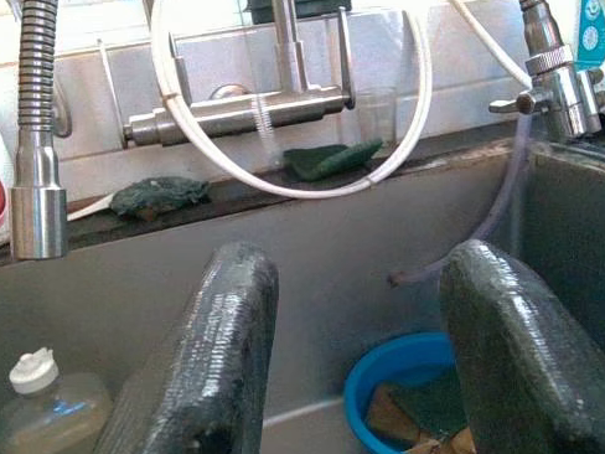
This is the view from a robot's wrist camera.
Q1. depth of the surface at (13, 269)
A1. ~35.9 cm

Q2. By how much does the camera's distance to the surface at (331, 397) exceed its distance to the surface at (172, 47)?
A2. ~9.4 cm

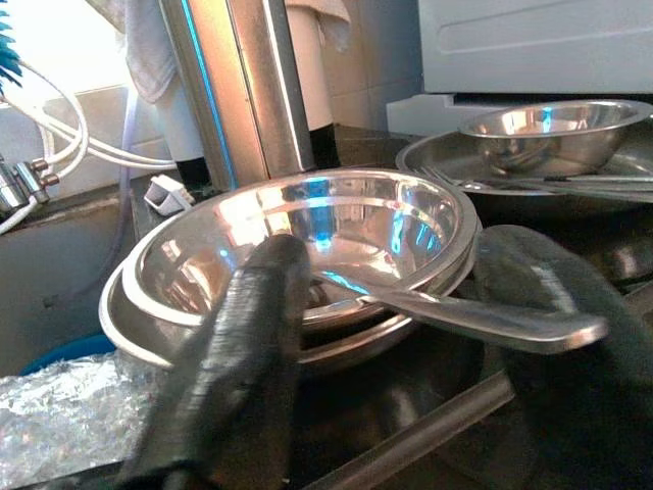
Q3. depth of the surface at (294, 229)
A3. ~22.2 cm

